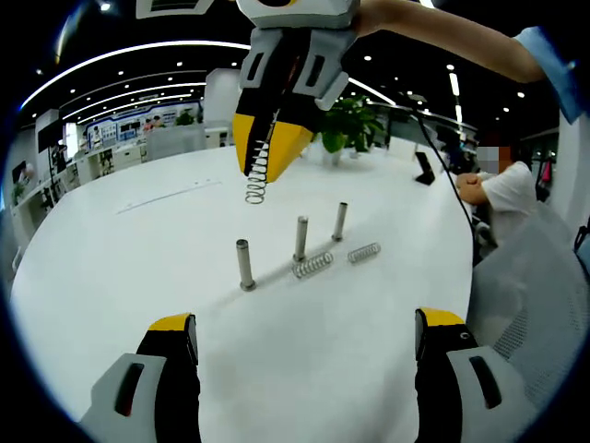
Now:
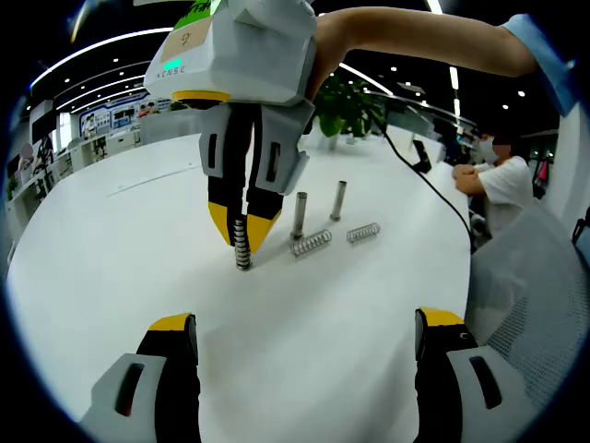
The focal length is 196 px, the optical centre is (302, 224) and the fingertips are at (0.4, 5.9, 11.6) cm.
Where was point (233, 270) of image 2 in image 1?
[237, 291]
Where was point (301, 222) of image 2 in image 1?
[304, 245]
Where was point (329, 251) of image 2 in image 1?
[331, 272]
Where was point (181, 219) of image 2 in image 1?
[187, 239]
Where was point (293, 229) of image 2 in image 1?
[296, 251]
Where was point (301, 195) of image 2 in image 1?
[303, 219]
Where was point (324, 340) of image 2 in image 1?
[324, 355]
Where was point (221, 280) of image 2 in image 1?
[226, 299]
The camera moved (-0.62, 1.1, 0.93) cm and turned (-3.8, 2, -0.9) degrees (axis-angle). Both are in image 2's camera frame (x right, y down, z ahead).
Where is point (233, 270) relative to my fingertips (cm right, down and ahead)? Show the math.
Same point in image 1: (237, 291)
Lens distortion: small
With the camera's turn undone = (237, 291) rotated by (3.8, -2, 0.9) degrees = (230, 276)
Disparity in y = 276 - 270 = 6 px, too small to triangulate
Depth ≈ 18.5 cm
Right of the camera ≈ -7.0 cm
Down from the camera ≈ 4.7 cm
Offset = (right, down, depth) - fingertips = (-7.0, 4.7, 18.5) - (0.4, 5.9, 11.6) = (-7.4, -1.2, 6.9) cm
Between the fingers? no
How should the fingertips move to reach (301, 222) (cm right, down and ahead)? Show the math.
Same point in image 1: (304, 245)
Lens distortion: too large to triangulate
Depth ≈ 23.0 cm
Right of the camera = (x - centre x) · depth / focal length = (301 - 302) · 23.0 / 196 = -0.1 cm
Down from the camera = (y - centre y) · depth / focal length = (222 - 224) · 23.0 / 196 = -0.2 cm
Offset = (right, down, depth) - fingertips = (-0.1, -0.2, 23.0) - (0.4, 5.9, 11.6) = (-0.5, -6.1, 11.4) cm
Between the fingers? no
